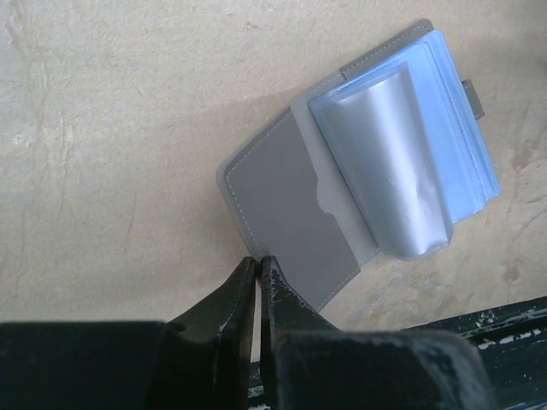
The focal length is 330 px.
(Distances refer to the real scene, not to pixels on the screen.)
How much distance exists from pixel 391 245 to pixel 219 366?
14.7 centimetres

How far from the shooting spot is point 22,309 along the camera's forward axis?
0.162 metres

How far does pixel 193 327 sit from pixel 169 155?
111 mm

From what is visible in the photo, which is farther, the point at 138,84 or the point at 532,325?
the point at 532,325

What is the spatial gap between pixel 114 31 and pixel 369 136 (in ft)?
0.413

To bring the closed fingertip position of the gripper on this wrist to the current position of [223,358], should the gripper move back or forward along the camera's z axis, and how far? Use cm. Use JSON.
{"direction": "back", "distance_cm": 10.1}

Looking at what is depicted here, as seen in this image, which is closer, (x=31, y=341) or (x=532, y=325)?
(x=31, y=341)

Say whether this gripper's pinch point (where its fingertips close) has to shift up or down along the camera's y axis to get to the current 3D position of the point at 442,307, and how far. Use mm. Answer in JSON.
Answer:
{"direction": "down", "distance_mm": 42}

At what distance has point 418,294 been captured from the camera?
0.707 feet

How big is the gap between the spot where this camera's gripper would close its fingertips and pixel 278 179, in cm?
4.0

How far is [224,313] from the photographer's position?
83 mm

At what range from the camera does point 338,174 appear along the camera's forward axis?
178mm

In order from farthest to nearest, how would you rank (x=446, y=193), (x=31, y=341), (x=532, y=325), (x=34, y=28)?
(x=532, y=325), (x=446, y=193), (x=34, y=28), (x=31, y=341)

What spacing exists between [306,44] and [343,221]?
9.4 cm

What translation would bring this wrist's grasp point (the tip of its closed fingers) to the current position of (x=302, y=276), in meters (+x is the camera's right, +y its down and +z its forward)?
(0.021, 0.010, 0.020)

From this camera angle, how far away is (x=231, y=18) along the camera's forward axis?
0.519 ft

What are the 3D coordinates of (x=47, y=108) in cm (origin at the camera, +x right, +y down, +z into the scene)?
(-10.4, -4.5, 14.8)

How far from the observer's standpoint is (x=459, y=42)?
188 mm

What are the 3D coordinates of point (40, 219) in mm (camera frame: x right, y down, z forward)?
(-113, 5, 156)

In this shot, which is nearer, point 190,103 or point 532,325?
point 190,103

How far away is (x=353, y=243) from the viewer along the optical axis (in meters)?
0.186

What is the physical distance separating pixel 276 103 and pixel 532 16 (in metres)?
0.165

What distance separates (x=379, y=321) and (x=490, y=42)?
0.181 meters

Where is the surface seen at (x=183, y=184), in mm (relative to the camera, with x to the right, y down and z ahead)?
(-48, -12, 168)

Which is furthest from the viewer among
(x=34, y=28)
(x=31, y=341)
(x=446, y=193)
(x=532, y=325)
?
(x=532, y=325)

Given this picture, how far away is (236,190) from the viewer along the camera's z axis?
0.141m

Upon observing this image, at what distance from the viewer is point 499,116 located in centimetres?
20.3
